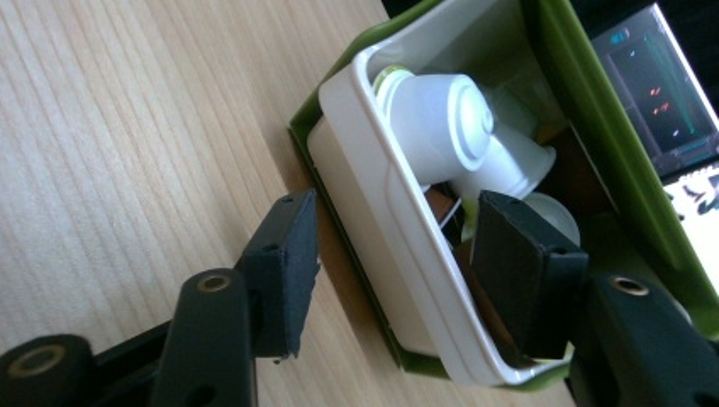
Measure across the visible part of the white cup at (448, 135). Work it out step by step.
Real size ≈ 4.2 cm
Opposite edges: (418, 75), (467, 172)
Size in the image = √((467 - 418)² + (172 - 75)²) = 109 px
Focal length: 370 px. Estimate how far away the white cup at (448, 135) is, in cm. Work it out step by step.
Depth = focal length × real size / size in the image = 370 × 4.2 / 109 = 14.3 cm
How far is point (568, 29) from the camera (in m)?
0.13
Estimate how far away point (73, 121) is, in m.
0.11
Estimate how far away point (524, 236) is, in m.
0.08
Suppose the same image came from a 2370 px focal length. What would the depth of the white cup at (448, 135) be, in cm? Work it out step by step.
Depth = focal length × real size / size in the image = 2370 × 4.2 / 109 = 91.3 cm
